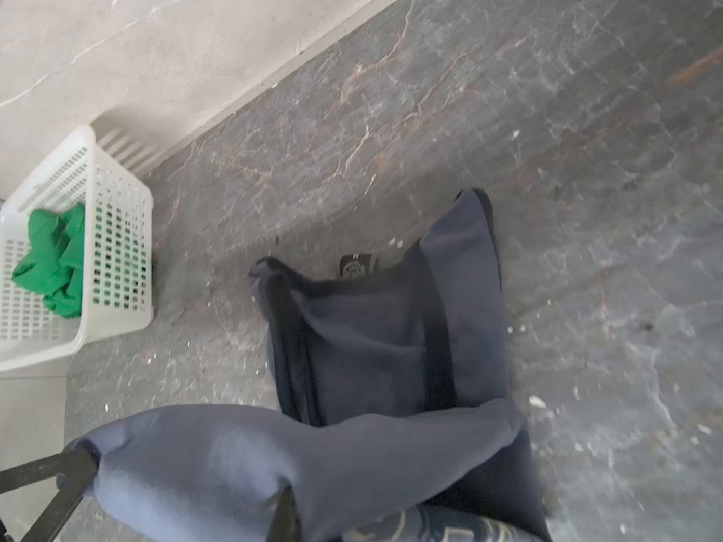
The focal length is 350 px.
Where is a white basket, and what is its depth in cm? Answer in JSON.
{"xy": [29, 336], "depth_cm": 59.4}
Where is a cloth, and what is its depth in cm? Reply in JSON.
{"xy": [47, 273], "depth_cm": 53.9}
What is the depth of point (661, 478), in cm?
19.4
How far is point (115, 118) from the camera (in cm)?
46.8
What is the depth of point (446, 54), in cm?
28.6
